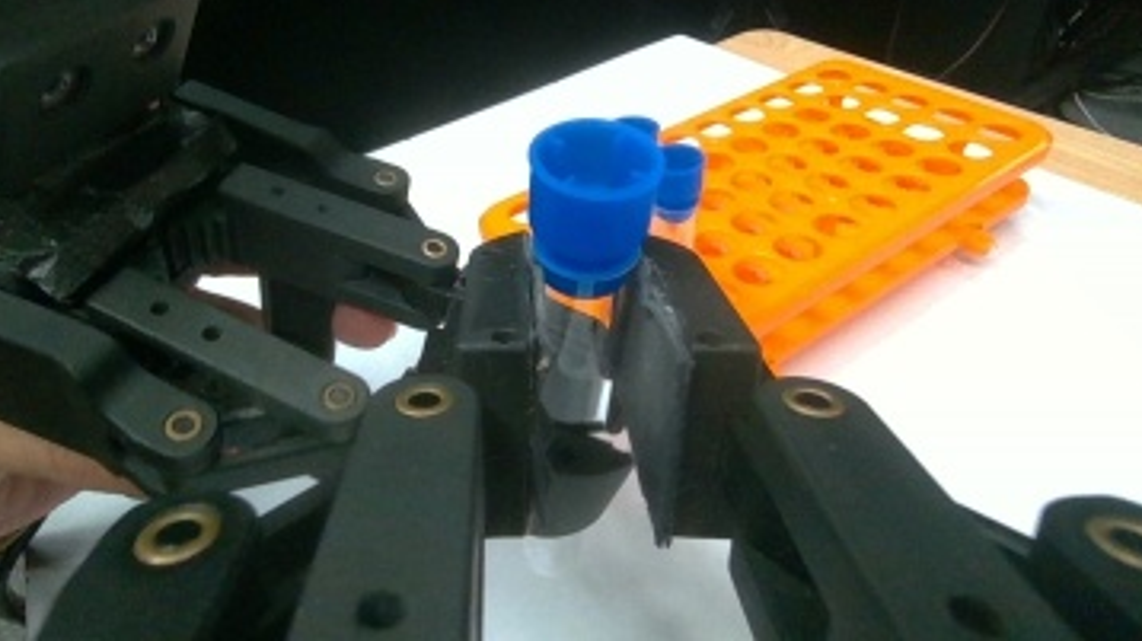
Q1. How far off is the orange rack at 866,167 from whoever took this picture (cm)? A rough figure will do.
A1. Around 31 cm

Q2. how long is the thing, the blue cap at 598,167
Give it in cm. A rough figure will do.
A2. Around 2 cm

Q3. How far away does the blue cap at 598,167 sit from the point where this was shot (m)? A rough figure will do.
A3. Around 0.08 m

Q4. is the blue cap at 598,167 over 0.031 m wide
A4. Nope

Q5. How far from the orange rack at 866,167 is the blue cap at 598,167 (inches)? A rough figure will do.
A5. Around 11 in

